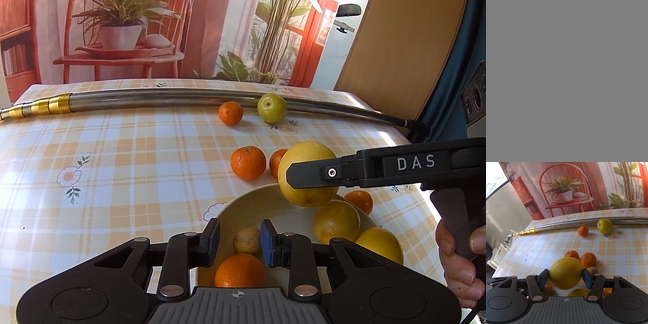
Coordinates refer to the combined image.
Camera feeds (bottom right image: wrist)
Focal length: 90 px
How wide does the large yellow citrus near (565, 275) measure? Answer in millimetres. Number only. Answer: 49
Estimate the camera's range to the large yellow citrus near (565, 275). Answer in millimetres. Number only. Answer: 118
